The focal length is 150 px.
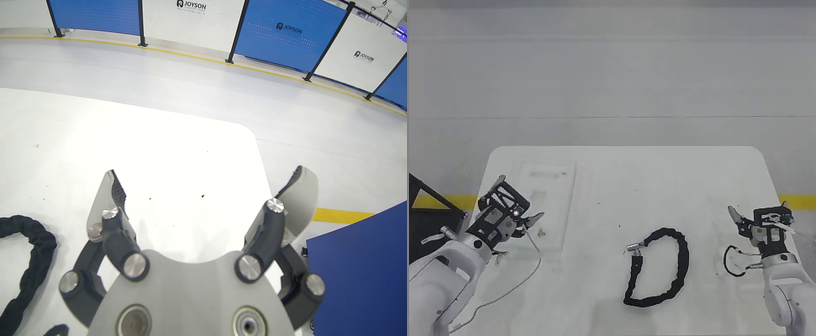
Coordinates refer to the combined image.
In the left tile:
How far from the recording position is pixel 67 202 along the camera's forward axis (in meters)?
0.234

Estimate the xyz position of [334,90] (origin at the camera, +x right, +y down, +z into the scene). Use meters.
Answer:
(2.578, -1.358, 2.565)

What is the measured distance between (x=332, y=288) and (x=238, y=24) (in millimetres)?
2959

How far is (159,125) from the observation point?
0.376 m

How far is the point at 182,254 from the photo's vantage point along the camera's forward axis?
0.694 feet

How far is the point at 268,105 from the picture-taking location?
1.791 meters

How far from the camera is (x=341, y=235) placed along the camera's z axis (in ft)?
2.051

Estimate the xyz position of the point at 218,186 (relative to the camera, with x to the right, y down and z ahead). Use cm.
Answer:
(4.3, 4.3, 29.1)

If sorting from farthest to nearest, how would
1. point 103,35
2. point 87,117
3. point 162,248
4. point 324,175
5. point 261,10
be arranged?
point 103,35 → point 261,10 → point 324,175 → point 87,117 → point 162,248

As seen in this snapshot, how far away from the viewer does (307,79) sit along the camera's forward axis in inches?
100.38

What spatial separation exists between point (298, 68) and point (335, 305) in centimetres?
318.1

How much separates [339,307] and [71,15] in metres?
4.007

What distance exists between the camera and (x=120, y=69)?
5.891 feet

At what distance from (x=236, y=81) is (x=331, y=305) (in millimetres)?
2264

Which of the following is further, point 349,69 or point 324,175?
point 349,69

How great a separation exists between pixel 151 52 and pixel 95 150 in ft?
8.372

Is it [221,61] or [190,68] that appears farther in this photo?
[221,61]

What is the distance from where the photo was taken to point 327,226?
1002 mm

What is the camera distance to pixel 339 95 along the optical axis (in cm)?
244.2

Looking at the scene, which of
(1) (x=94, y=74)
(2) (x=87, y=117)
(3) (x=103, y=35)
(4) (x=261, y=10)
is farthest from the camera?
(3) (x=103, y=35)

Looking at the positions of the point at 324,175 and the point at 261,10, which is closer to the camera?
the point at 324,175

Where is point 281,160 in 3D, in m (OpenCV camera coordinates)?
(0.748, -0.024, 1.289)

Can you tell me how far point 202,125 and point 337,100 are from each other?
10.283 feet
